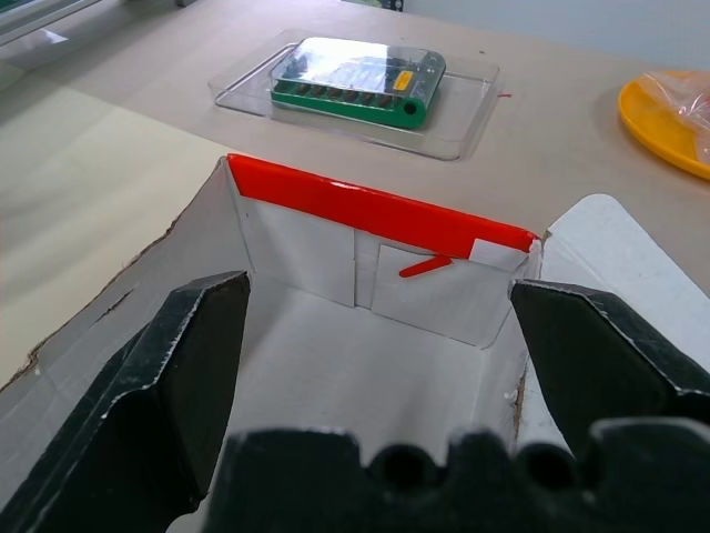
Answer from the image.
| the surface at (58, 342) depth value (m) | 0.153 |
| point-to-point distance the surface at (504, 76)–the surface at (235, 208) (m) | 0.360 |
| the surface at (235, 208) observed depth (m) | 0.229 |
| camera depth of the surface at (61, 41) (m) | 0.530 |
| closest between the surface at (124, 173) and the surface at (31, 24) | surface at (124, 173) |
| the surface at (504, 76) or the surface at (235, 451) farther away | surface at (504, 76) |
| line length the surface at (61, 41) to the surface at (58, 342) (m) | 0.543 |
